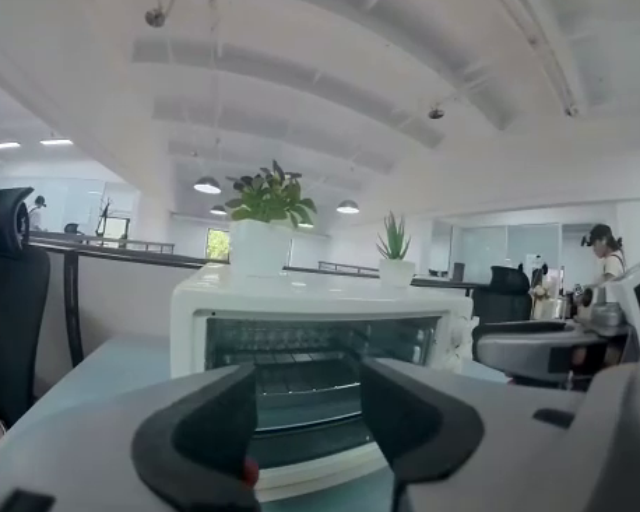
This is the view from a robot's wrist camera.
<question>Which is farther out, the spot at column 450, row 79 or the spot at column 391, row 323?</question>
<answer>the spot at column 450, row 79</answer>
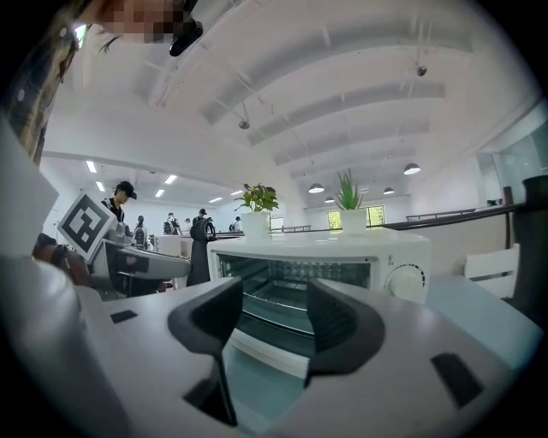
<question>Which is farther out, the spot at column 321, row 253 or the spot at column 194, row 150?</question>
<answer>the spot at column 194, row 150</answer>
